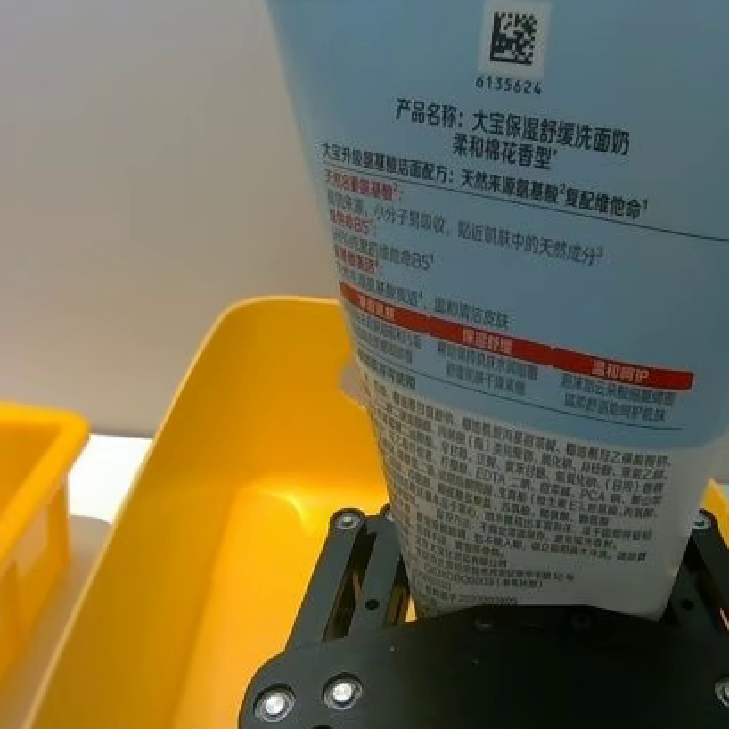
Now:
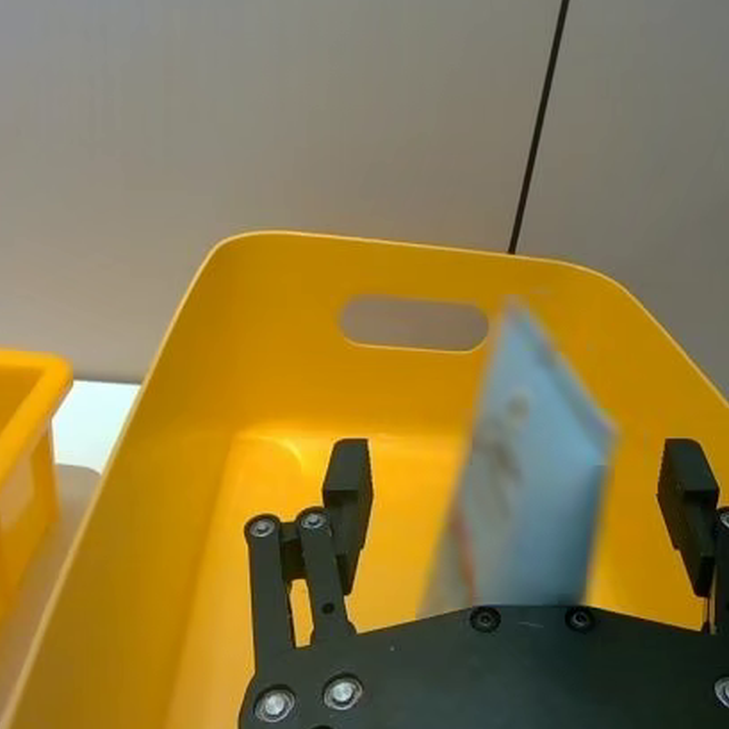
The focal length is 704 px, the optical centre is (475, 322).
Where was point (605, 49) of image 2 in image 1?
hidden
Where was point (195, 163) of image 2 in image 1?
[209, 233]
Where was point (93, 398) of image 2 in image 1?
[107, 451]
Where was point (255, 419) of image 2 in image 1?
[259, 474]
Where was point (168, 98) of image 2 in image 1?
[187, 176]
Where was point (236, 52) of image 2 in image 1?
[249, 134]
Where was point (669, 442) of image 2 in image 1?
moved
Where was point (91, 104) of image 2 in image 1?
[117, 181]
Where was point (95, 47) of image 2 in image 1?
[122, 130]
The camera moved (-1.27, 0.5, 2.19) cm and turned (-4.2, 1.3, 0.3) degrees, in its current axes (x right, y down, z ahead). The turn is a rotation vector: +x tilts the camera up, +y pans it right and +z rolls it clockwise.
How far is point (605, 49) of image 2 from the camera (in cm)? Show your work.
In image 1: hidden, so can't triangulate
Estimated depth ≈ 35.9 cm
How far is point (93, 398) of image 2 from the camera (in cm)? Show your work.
In image 1: (107, 451)
Lens distortion: small
Corrected for the turn = (107, 451) rotated by (4.2, -1.3, -0.3) degrees = (91, 401)
Parallax in y = 401 − 398 = 3 px, too small to triangulate
Estimated depth ≈ 39.3 cm
